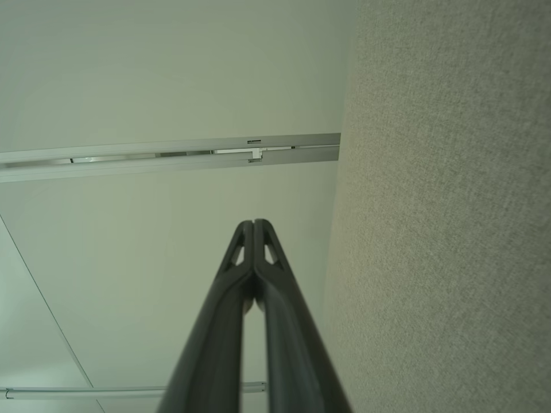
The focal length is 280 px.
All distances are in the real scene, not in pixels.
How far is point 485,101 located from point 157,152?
1.965 ft

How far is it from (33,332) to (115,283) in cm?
36.8

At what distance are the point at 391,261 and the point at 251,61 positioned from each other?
0.48 metres

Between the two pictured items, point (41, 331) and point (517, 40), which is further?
point (41, 331)

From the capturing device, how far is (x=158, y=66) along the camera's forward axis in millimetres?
542

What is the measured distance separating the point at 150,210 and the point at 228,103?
321 millimetres

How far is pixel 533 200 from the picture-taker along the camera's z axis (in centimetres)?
14.0

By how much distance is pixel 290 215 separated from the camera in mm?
745

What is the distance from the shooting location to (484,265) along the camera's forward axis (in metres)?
0.17

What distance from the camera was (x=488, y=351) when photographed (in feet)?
0.56

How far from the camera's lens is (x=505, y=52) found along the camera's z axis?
148mm

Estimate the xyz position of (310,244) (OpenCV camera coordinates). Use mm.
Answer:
(96, 104, 795)

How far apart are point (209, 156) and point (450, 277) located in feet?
1.77

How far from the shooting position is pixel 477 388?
6.98 inches

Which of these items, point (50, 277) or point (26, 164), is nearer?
point (26, 164)

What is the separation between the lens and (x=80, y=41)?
19.72 inches

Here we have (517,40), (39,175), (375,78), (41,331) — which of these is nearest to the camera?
(517,40)

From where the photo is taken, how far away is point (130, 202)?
65.6 centimetres

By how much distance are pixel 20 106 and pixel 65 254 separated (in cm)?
37.7

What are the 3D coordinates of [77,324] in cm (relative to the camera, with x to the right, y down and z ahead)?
(-60.9, 36.8, 80.6)

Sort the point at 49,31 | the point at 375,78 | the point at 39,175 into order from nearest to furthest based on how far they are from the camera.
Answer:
the point at 375,78, the point at 49,31, the point at 39,175

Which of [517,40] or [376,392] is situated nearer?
[517,40]

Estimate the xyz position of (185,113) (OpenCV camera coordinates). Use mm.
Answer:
(-193, -201, 591)
